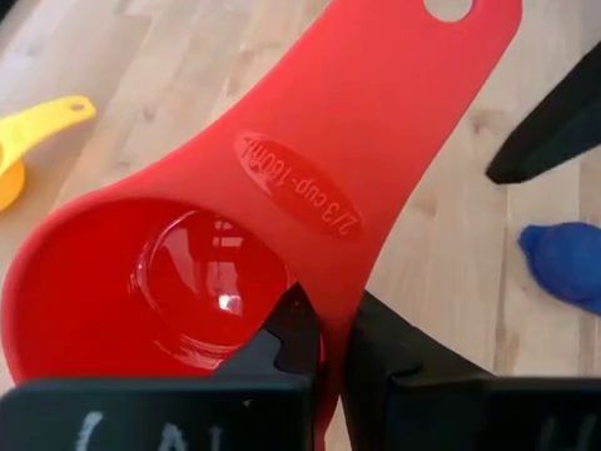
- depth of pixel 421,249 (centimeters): 27.7
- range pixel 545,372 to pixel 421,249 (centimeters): 10.1
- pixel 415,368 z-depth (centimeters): 6.1
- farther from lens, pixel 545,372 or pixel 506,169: pixel 545,372
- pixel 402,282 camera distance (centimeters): 26.9
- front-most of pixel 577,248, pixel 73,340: pixel 73,340
